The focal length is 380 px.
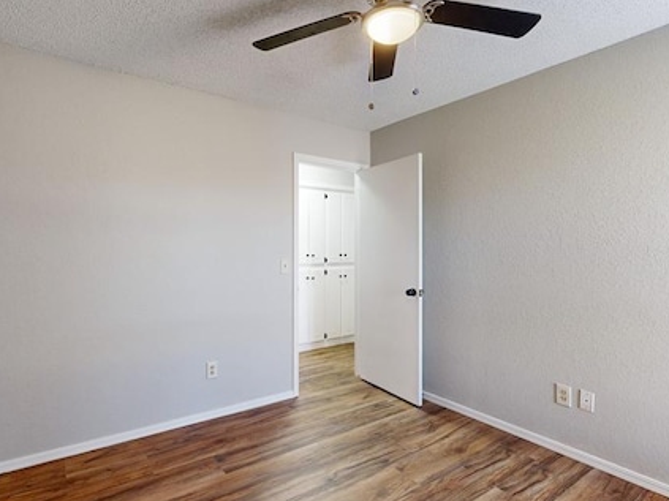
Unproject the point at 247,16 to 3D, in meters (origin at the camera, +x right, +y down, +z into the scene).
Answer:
(-0.43, -1.13, 1.79)

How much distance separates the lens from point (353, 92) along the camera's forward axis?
2.73m

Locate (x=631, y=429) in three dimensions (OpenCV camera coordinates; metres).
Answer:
(1.55, 0.94, 2.20)

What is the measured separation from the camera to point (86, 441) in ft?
7.04

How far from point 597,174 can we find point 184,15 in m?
2.35

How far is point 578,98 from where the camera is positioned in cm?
236

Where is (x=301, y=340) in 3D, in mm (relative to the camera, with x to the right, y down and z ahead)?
(-408, 1035, 4394)

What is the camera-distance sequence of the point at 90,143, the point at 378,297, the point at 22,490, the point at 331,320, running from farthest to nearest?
1. the point at 331,320
2. the point at 378,297
3. the point at 90,143
4. the point at 22,490

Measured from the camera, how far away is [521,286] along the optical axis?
263 cm

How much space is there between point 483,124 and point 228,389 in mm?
2637

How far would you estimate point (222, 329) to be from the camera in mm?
2703

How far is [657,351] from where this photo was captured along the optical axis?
212cm

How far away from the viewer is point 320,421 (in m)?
2.70

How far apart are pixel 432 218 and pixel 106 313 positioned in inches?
95.9

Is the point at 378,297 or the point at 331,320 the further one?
the point at 331,320

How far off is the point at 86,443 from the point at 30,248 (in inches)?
46.7

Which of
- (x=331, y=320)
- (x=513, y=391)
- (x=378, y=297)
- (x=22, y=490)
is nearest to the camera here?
(x=22, y=490)

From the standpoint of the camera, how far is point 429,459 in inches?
90.0

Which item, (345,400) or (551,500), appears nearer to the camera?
(551,500)

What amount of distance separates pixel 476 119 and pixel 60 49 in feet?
8.76

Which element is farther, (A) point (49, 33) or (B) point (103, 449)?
(B) point (103, 449)

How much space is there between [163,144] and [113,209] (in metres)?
0.54

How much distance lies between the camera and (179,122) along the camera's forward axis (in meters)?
2.49
